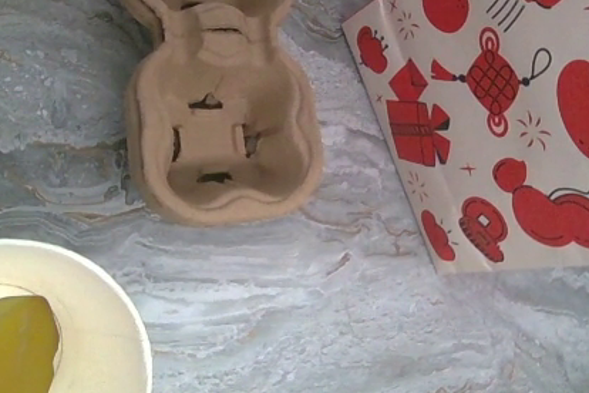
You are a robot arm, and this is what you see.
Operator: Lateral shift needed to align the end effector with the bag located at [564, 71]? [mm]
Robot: 123 to the right
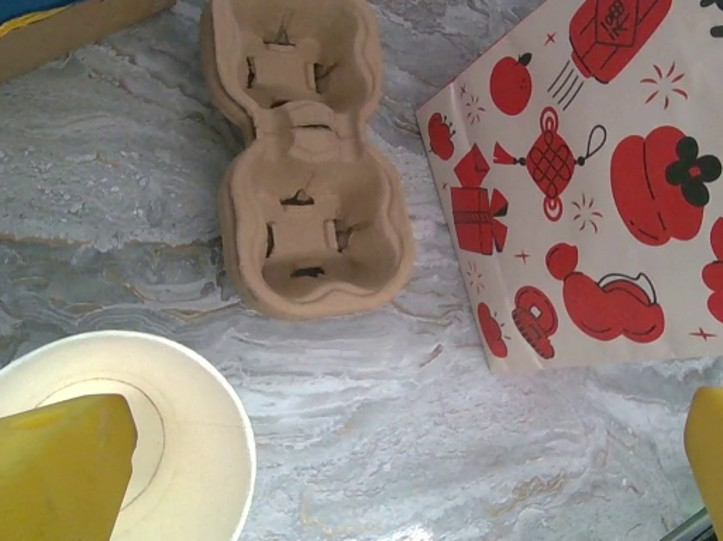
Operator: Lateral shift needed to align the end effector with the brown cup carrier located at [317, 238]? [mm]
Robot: 55 to the left
